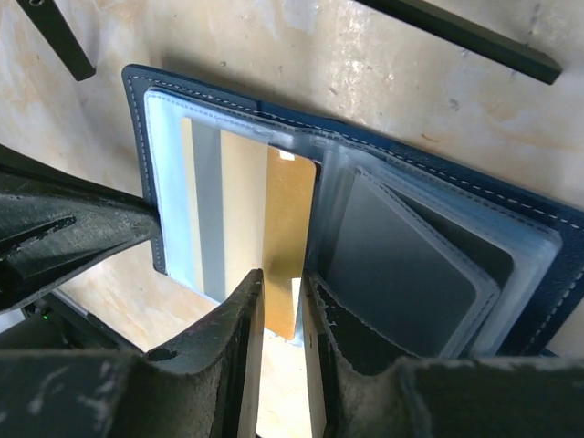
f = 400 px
From where the picture was taken, the surface at [512, 312] is about 3.9 inches away.
In this image, the surface at [131, 39] is behind the surface at [443, 328] by roughly 1.8 inches.
The surface at [501, 104] has a depth from the camera of 3.6 inches.
The surface at [342, 64] sits 4.3 inches from the camera.
